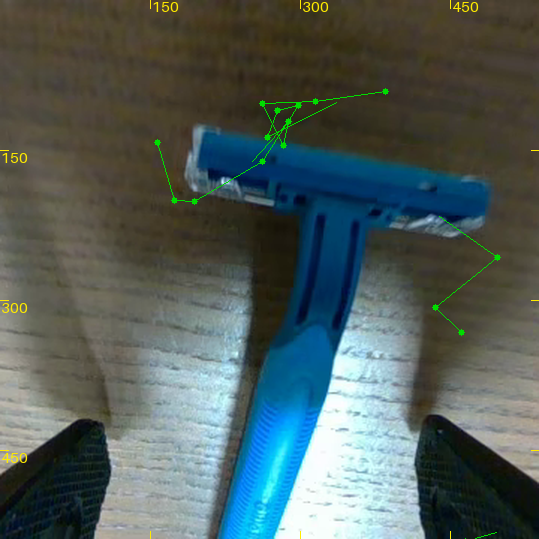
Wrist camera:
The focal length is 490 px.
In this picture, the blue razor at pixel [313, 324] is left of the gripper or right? right
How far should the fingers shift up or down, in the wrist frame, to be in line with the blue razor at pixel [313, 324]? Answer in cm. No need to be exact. 3 cm up
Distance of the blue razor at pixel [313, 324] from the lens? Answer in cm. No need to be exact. around 7 cm
